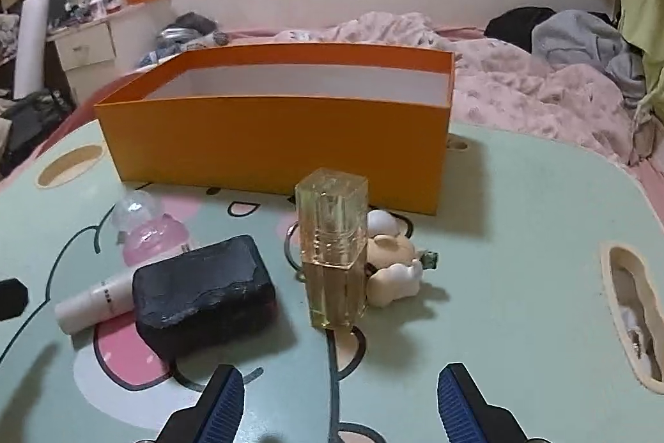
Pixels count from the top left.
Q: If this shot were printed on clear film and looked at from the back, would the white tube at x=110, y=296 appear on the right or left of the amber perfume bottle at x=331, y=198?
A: right
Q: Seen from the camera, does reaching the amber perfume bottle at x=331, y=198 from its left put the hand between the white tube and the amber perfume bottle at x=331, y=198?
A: yes
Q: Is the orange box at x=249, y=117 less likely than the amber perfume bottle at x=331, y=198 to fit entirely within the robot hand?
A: yes
